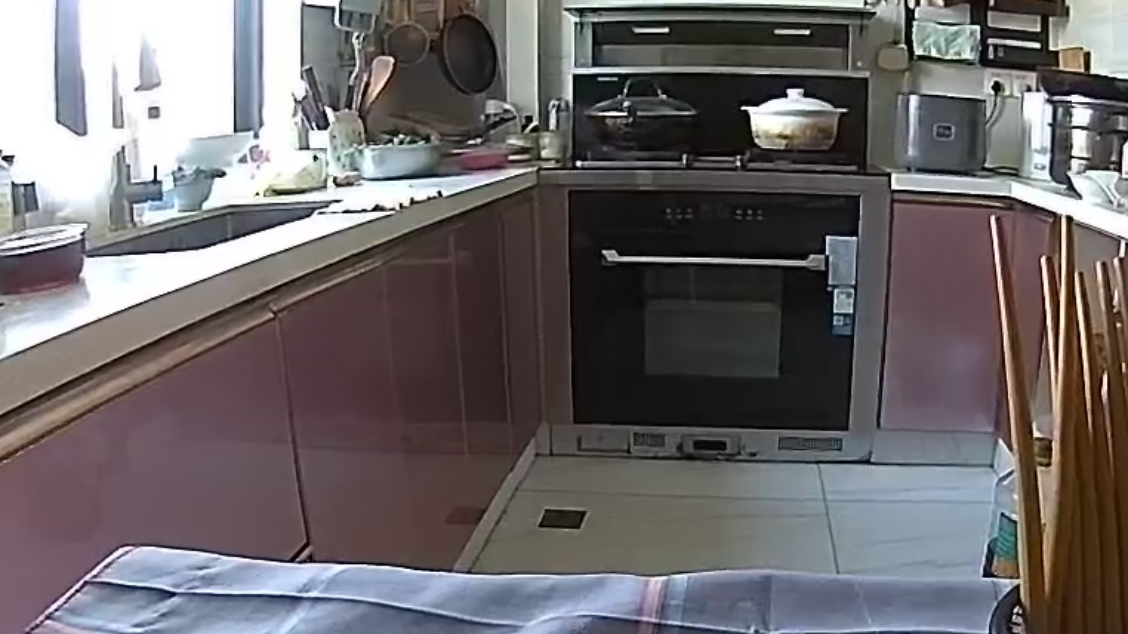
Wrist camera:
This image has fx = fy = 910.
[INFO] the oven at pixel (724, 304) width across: 0.86 metres
